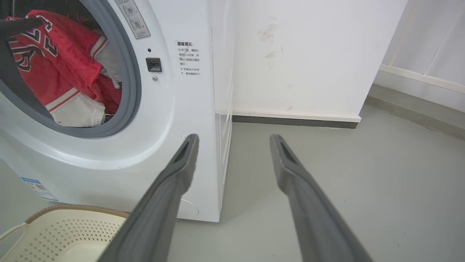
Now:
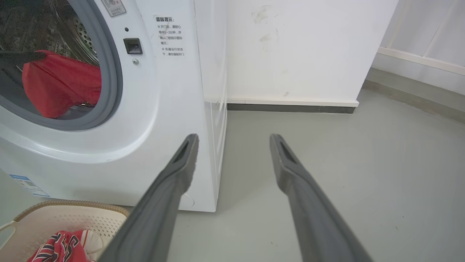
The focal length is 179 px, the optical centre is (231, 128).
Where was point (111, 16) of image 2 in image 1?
[136, 38]
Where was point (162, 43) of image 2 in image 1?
[181, 63]
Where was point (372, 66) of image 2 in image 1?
[375, 82]
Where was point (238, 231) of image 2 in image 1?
[240, 243]
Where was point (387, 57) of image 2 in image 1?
[389, 74]
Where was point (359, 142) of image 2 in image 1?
[362, 157]
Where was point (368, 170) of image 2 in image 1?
[371, 185]
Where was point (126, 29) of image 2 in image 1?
[149, 49]
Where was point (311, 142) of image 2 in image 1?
[314, 156]
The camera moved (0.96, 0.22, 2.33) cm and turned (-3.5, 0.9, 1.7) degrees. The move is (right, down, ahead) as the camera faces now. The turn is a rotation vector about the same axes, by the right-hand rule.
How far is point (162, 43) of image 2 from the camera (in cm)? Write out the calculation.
Match in image 1: (181, 63)
Lens distortion: small
Without the rotation = (181, 63) rotated by (3.5, -0.9, -1.7) degrees = (175, 52)
Disparity in x = 175 - 162 = 13 px
Pixels from centre = 175 - 231 = -56 px
Depth = (focal length × move right - pixels from centre × move ahead) / disparity = (179 × 0.96 - (-56) × 2.33) / 13 = (171.84 - (-130.48)) / 13 = 302.32 / 13 = 23.3 cm
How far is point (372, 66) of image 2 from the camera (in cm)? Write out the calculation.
Match in image 1: (375, 82)
Lens distortion: small
Without the rotation = (375, 82) rotated by (3.5, -0.9, -1.7) degrees = (371, 67)
Disparity in x = 371 - 372 = -1 px, too small to triangulate
Estimated depth ≈ 127.1 cm
